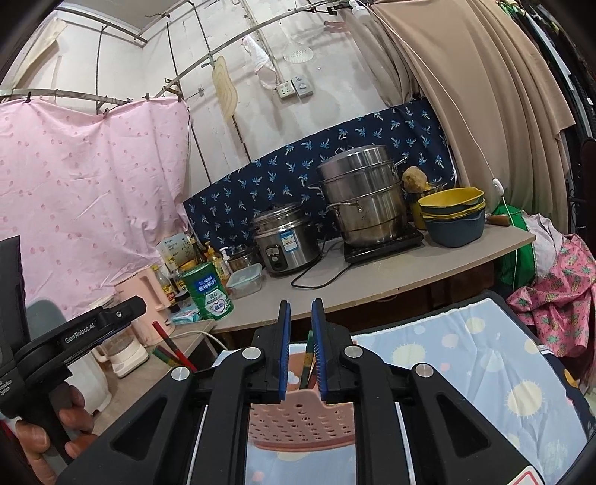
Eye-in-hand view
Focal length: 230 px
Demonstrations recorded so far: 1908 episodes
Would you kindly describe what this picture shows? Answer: A gripper reaches over a table with a light blue patterned cloth, with cooking pots on a counter behind it and curtains hanging around the room.
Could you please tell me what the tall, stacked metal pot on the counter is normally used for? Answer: Steaming or cooking food
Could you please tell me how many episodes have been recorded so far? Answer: So far, 1908 episodes have been recorded.
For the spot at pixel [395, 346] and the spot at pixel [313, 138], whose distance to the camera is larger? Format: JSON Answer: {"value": "spot at pixel [313, 138]"}
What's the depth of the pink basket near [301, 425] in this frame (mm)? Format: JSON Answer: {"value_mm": 217}
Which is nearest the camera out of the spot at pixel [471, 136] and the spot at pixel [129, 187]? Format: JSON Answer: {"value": "spot at pixel [471, 136]"}
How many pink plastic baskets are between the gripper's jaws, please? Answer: One basket
